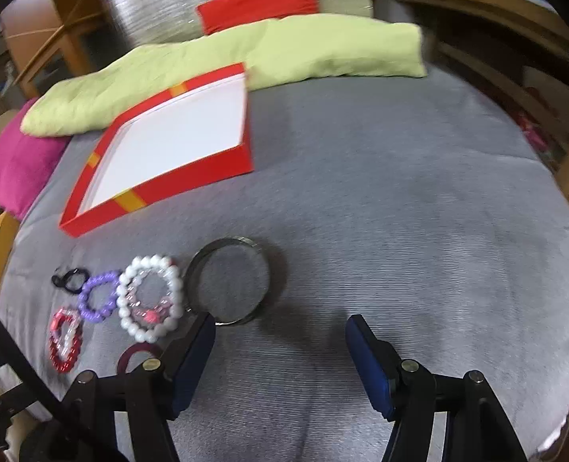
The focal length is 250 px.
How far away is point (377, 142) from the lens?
233 millimetres

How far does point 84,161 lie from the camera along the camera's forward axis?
0.346 m

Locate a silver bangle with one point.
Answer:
(231, 279)

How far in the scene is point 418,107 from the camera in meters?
0.280

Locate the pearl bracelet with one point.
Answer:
(150, 296)

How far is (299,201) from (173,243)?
4.30 inches

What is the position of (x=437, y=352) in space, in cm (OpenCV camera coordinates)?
(9.4, 7.1, 11.3)

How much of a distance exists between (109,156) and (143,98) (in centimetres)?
12.4

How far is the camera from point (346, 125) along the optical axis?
25.8cm

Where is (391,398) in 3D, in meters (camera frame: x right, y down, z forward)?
(0.035, 0.053, 0.059)

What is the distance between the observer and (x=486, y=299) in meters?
0.125

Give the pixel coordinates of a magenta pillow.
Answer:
(16, 162)

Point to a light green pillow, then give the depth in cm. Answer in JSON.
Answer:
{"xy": [234, 55], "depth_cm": 35.0}

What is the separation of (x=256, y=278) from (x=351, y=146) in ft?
0.537

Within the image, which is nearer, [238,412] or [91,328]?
[238,412]

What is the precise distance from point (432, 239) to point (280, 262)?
0.115 m

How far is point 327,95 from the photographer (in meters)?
0.317

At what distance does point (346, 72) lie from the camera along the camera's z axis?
33.1 cm

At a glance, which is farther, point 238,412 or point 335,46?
point 335,46

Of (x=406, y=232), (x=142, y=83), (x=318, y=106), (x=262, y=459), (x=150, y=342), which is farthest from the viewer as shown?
(x=142, y=83)

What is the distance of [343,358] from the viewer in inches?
4.82

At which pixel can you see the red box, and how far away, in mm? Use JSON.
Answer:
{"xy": [167, 146], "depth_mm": 280}
